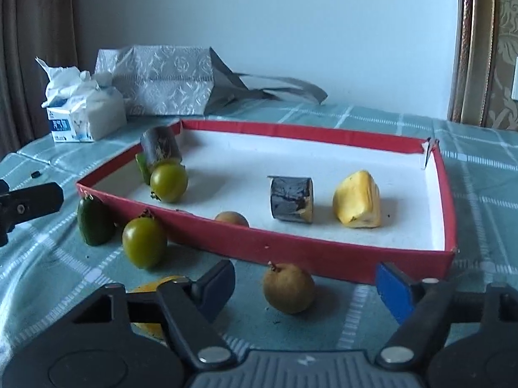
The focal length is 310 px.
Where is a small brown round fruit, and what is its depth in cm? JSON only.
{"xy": [290, 288], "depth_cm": 16.3}
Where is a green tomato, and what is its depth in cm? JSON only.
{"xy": [143, 237], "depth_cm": 18.7}
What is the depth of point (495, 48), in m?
0.482
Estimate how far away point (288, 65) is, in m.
0.723
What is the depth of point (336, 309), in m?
0.175
